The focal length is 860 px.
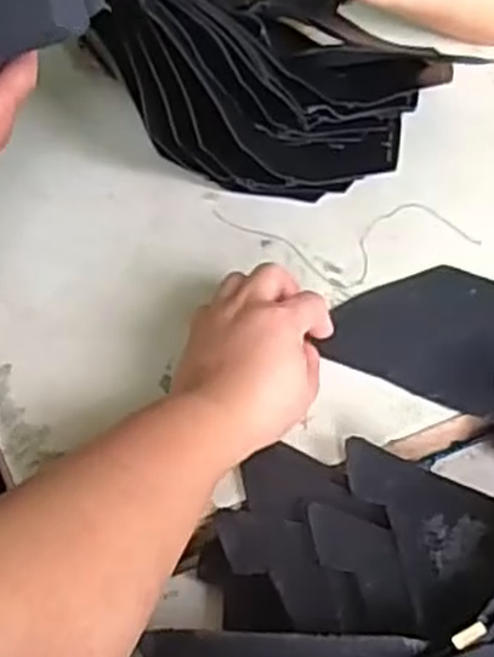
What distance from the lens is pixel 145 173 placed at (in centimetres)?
64.8

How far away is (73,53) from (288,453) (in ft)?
1.477

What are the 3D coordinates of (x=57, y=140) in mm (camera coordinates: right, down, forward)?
(-150, -148, 674)

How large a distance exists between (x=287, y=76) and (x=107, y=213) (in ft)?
0.526

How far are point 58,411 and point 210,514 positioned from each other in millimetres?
111

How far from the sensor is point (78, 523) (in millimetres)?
337

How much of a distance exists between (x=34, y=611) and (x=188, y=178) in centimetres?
40.5

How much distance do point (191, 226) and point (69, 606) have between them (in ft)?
1.155

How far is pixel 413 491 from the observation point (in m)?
0.461

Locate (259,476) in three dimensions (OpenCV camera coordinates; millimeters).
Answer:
(6, 82, 471)

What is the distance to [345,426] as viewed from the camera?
50.1 cm

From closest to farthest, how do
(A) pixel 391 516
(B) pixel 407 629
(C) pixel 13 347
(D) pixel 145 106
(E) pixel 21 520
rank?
(E) pixel 21 520, (B) pixel 407 629, (A) pixel 391 516, (C) pixel 13 347, (D) pixel 145 106

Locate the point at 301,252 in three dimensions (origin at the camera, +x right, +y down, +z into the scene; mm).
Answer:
(36, -51, 600)

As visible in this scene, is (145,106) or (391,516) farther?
(145,106)

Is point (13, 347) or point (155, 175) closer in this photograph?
point (13, 347)

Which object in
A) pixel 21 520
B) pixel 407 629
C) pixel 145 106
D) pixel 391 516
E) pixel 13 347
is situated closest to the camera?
pixel 21 520

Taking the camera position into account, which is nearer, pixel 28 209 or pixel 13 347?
pixel 13 347

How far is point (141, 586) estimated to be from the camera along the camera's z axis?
1.142 feet

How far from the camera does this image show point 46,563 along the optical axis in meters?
0.315

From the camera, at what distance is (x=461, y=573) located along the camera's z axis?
422mm

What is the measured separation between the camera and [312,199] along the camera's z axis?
641mm

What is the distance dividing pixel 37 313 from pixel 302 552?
0.237 m

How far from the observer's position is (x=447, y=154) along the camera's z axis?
677mm
